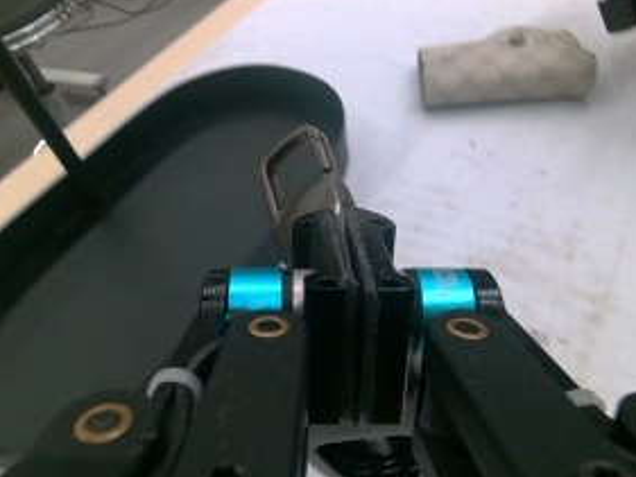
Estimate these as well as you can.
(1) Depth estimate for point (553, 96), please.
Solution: 33 centimetres
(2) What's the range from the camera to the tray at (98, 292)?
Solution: 28 centimetres
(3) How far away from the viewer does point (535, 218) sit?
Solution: 28 centimetres
